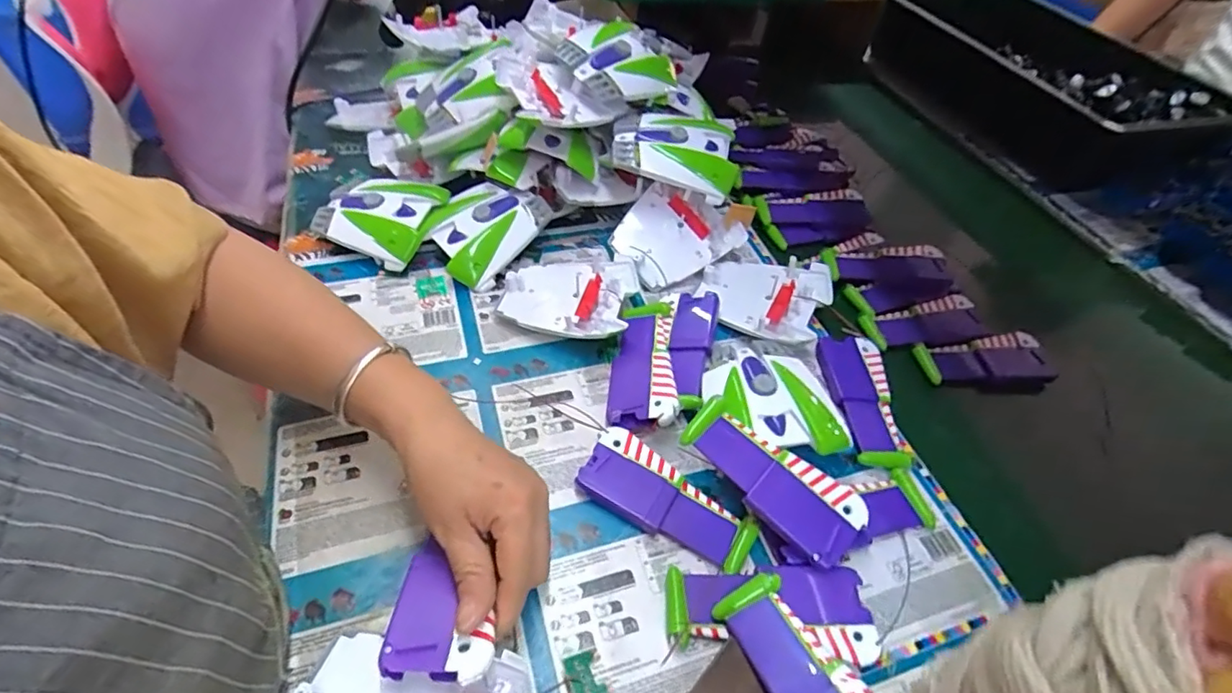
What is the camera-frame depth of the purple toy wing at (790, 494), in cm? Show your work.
Opposite edges: (698, 414), (855, 543)
True size parallel to the image plane ≈ 13.1 cm
Size in the image = sqrt((855 - 698)^2 + (543 - 414)^2) = 203 px
Focal length ≈ 560 px
Depth = focal length * true size / size in the image = 560 * 13.1 / 203 = 36.1 cm
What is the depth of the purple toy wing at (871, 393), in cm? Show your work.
Opposite edges: (842, 338), (884, 464)
True size parallel to the image plane ≈ 10.6 cm
Size in the image = sqrt((884 - 842)^2 + (464 - 338)^2) = 133 px
Depth = focal length * true size / size in the image = 560 * 10.6 / 133 = 44.6 cm
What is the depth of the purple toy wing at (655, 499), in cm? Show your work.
Opposite edges: (592, 452), (750, 550)
True size parallel to the image plane ≈ 12.3 cm
Size in the image = sqrt((750 - 592)^2 + (550 - 452)^2) = 186 px
Depth = focal length * true size / size in the image = 560 * 12.3 / 186 = 37.0 cm
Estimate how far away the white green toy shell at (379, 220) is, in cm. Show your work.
Opposite edges: (318, 208), (414, 255)
True size parallel to the image plane ≈ 9.9 cm
Size in the image = sqrt((414 - 318)^2 + (255 - 208)^2) = 107 px
Depth = focal length * true size / size in the image = 560 * 9.9 / 107 = 51.8 cm
